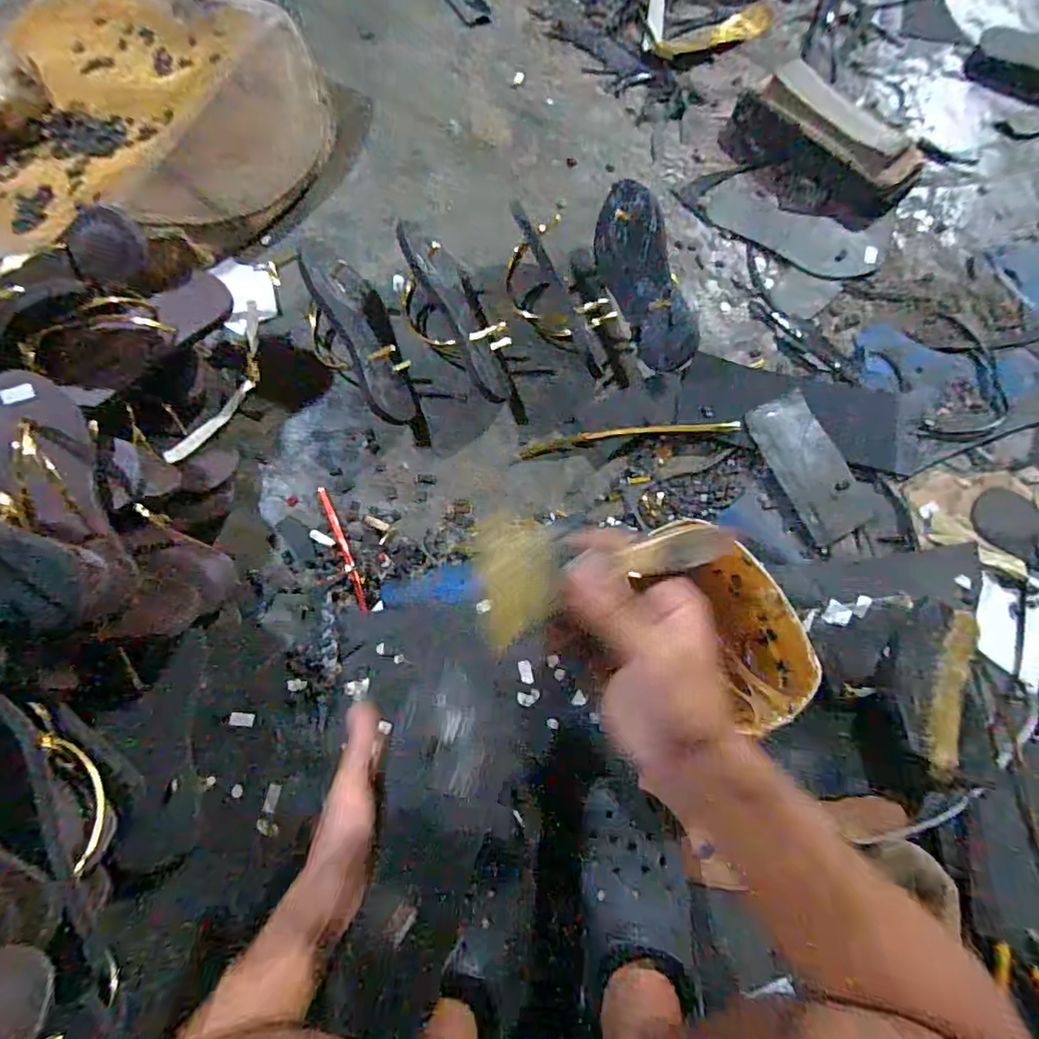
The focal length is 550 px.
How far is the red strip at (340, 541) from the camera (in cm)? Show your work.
Endpoints: (321, 486), (366, 611)
True span ≈ 15.1 cm
Span in the image = √((366 − 321)² + (611 − 486)²) = 133 px
Depth = focal length × true span ÷ span in the image = 550 × 15.1 ÷ 133 = 62.4 cm
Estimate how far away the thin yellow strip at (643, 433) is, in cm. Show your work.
Endpoints: (520, 450), (740, 422)
True span ≈ 26.7 cm
Span in the image = √((740 − 520)² + (450 − 422)²) = 222 px
Depth = focal length × true span ÷ span in the image = 550 × 26.7 ÷ 222 = 66.1 cm
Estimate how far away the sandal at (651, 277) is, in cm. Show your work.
Endpoints: (614, 183), (677, 372)
True span ≈ 24.8 cm
Span in the image = √((677 − 614)² + (372 − 183)²) = 199 px
Depth = focal length × true span ÷ span in the image = 550 × 24.8 ÷ 199 = 68.5 cm
